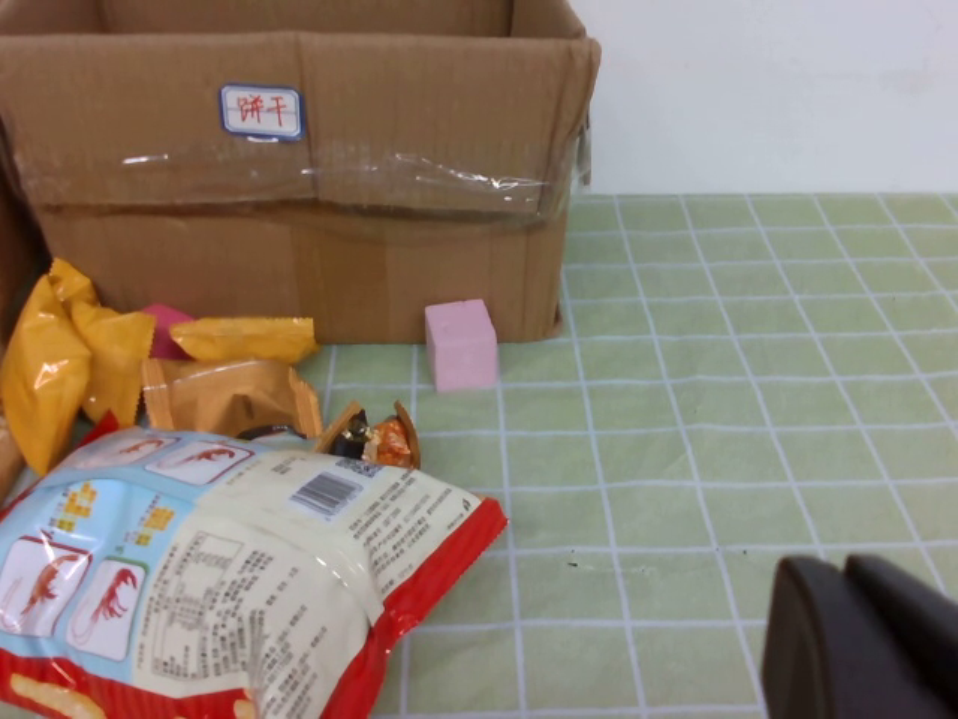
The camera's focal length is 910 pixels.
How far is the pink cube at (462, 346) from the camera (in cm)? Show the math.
True size ≈ 5.0 cm
Edge pixels: (457, 303), (467, 388)
Apparent size = √((467 − 457)² + (388 − 303)²) = 86 px
Depth = focal length × true size ÷ apparent size = 910 × 5.0 ÷ 86 = 52.9 cm
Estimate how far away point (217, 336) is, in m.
0.497
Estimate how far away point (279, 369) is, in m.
0.499
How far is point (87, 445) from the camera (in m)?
0.425
